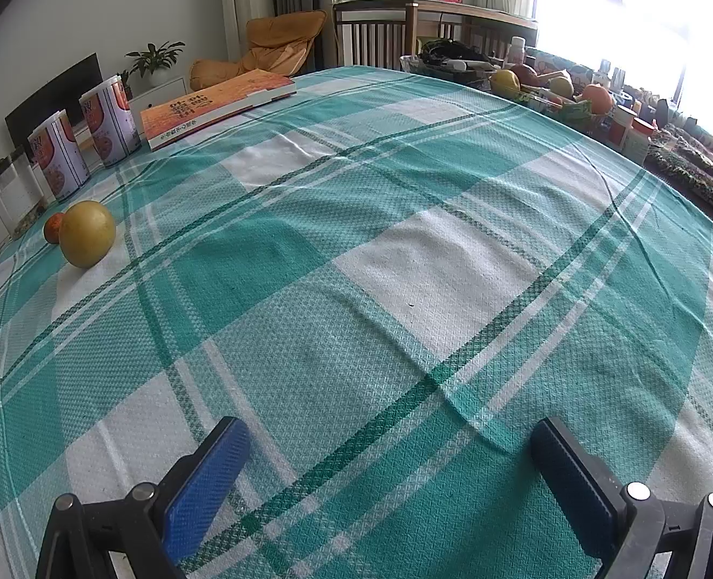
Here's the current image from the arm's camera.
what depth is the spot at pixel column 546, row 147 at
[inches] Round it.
10
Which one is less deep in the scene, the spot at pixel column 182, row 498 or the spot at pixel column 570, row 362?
spot at pixel column 182, row 498
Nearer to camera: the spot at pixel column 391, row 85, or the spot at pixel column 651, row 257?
spot at pixel column 651, row 257
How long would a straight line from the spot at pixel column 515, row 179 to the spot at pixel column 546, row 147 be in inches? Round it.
4
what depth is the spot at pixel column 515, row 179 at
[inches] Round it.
8
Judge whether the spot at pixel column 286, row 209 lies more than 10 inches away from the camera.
no
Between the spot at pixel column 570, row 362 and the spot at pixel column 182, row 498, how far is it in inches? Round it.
6
